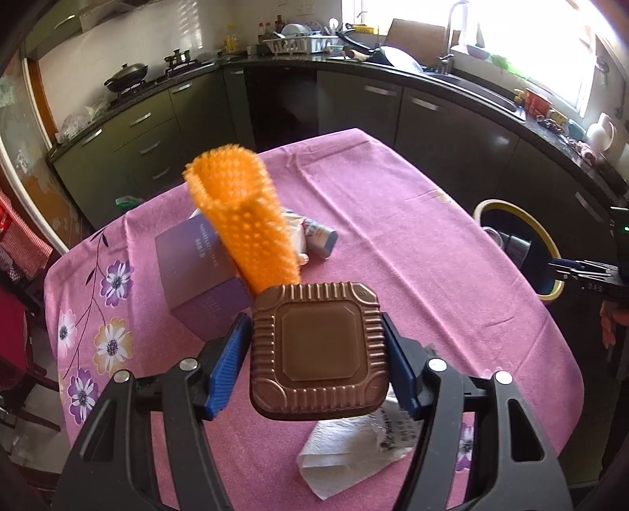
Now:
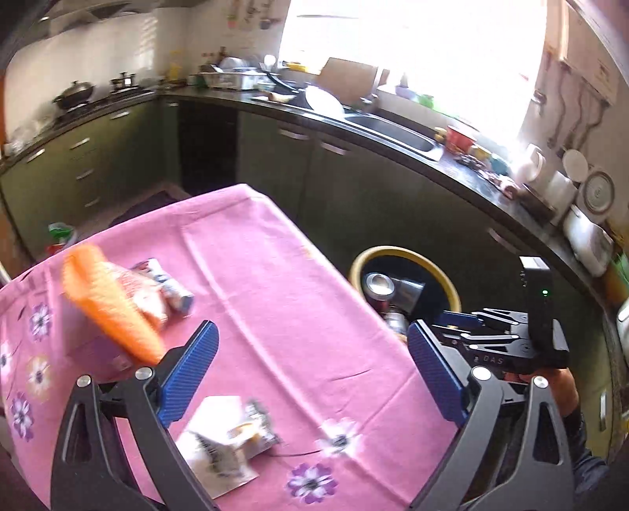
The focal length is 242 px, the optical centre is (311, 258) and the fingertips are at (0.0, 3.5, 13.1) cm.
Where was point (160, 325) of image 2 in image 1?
[299, 267]
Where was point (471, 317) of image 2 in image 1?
[575, 263]
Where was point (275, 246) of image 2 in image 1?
[406, 188]
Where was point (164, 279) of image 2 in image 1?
[296, 217]
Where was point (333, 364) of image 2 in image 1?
[485, 309]
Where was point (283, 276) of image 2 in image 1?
[423, 217]
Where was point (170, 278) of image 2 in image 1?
[306, 215]
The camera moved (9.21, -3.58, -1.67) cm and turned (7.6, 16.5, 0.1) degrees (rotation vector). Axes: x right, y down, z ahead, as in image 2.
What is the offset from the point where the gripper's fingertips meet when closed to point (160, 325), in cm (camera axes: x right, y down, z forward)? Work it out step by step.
Match in image 1: (299, 267)
Lens distortion: too large to triangulate
Estimated depth ≈ 22.1 cm
Right of the camera ≈ -16.6 cm
Down from the camera ≈ 7.4 cm
From the fingertips = (right, down, depth) - fingertips = (-16.6, 7.4, 22.1) - (0.0, 3.5, 13.1) = (-16.6, 3.9, 9.0) cm
Would closing now pinch that exact spot? no
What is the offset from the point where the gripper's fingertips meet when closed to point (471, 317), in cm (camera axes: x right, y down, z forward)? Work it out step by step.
Match in image 1: (575, 263)
Lens distortion: too large to triangulate
Estimated depth ≈ 25.0 cm
Right of the camera ≈ 20.1 cm
Down from the camera ≈ 7.5 cm
From the fingertips = (right, down, depth) - fingertips = (20.1, 7.5, 25.0) - (0.0, 3.5, 13.1) = (20.1, 4.0, 11.9) cm
Would closing now pinch that exact spot? no
